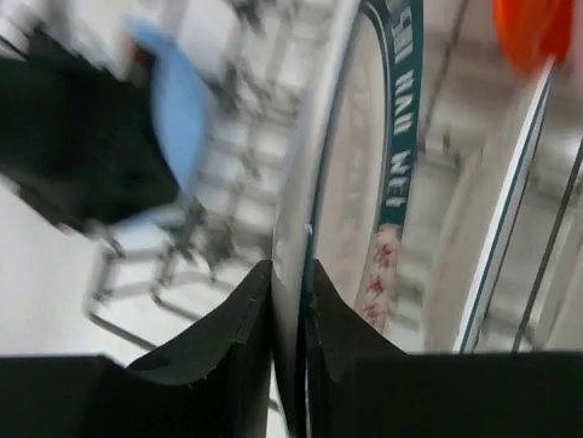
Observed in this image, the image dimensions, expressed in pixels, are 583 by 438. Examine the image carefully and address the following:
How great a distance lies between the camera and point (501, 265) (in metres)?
0.365

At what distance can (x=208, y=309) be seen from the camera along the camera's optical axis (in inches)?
17.44

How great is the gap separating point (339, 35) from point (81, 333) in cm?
46.0

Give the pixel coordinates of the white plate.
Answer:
(341, 156)

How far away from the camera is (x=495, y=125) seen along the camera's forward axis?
358 mm

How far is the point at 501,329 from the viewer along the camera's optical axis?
36.6 cm

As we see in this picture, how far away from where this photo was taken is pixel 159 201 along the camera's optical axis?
29.1 centimetres

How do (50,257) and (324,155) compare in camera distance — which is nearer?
(324,155)

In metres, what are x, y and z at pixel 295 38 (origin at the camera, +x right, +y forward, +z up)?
(0.004, 0.407, 0.155)

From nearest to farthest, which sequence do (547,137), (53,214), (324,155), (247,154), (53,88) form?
(324,155), (53,88), (53,214), (547,137), (247,154)

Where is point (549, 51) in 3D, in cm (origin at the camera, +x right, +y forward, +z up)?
(13.8, 24.7, 9.0)

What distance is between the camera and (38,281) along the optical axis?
502mm

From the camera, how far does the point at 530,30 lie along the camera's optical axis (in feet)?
0.779

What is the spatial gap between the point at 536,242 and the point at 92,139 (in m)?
0.314

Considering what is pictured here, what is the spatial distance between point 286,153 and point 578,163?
228 mm

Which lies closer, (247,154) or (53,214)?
(53,214)

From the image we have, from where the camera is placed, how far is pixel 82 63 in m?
0.213

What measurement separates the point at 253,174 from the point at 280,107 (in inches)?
2.49
